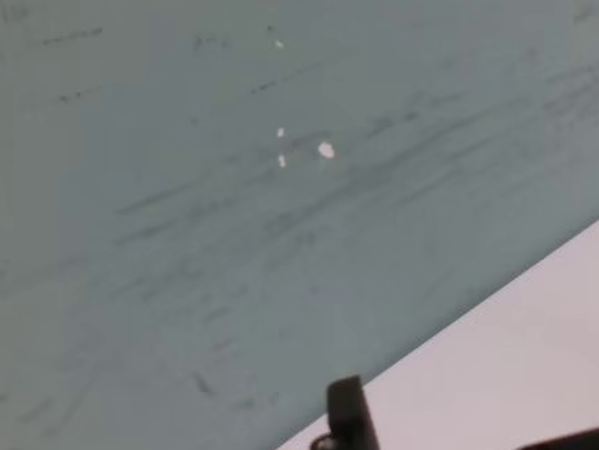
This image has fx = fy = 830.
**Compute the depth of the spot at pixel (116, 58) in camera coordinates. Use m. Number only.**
0.356

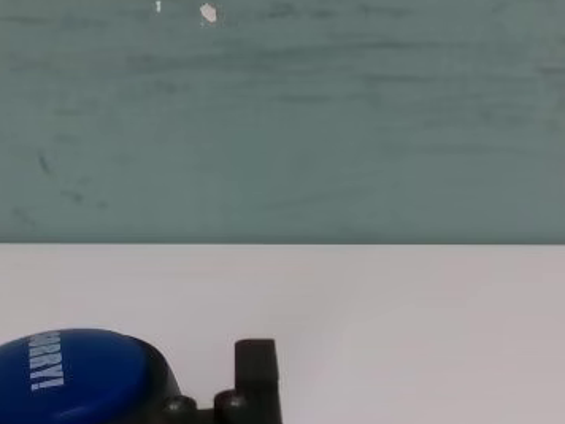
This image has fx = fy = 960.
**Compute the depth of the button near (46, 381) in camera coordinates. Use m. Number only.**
0.299

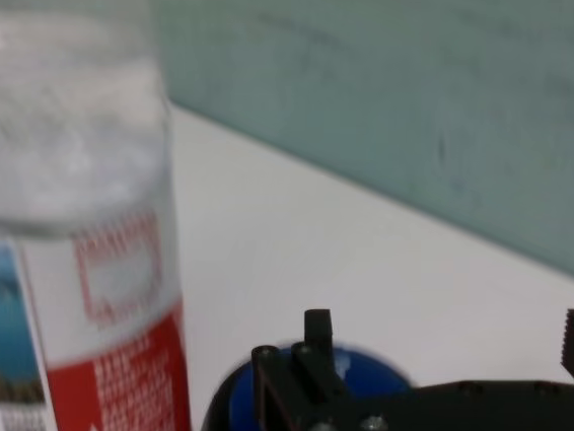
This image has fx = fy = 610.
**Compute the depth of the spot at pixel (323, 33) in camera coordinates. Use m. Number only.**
0.452

